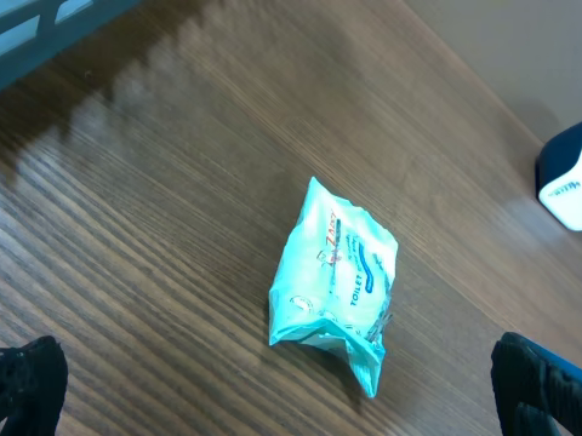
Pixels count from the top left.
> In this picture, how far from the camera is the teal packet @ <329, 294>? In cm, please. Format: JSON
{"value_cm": 21.1}
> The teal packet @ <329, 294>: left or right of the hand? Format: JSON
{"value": "right"}
